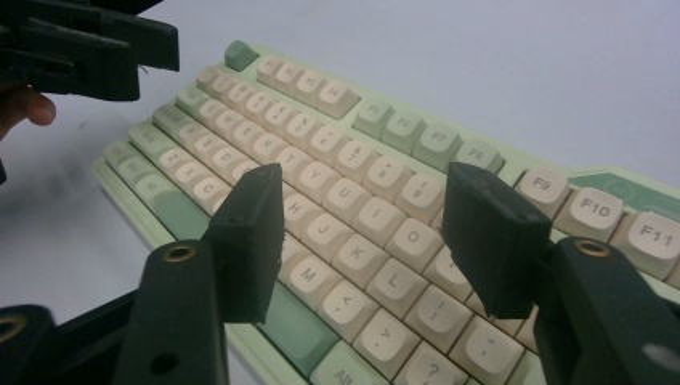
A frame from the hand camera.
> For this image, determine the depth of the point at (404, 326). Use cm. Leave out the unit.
12.3
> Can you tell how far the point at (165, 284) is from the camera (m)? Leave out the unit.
0.064
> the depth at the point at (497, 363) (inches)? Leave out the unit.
4.3
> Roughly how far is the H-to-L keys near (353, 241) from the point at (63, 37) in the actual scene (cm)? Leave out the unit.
14.3
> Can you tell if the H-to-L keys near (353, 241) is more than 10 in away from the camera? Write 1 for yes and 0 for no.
0
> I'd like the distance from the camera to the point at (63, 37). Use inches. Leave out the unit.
5.5
